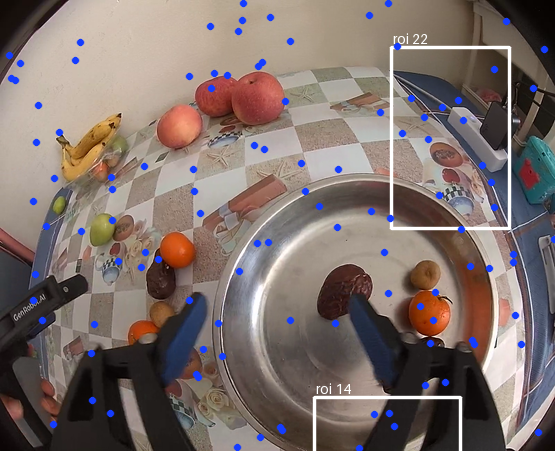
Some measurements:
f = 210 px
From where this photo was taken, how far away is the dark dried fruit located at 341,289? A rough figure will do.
Roughly 6 inches
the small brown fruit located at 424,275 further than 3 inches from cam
Yes
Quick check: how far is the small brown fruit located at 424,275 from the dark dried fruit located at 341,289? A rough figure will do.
Roughly 3 inches
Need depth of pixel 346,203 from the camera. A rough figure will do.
Roughly 7 inches
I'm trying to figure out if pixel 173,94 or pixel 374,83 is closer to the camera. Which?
Pixel 374,83
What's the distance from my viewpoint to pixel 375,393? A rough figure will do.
Roughly 5 inches
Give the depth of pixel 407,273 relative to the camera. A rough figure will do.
Roughly 6 inches
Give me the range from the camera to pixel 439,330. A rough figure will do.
Roughly 4 inches
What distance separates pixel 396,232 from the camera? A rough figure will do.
Roughly 7 inches
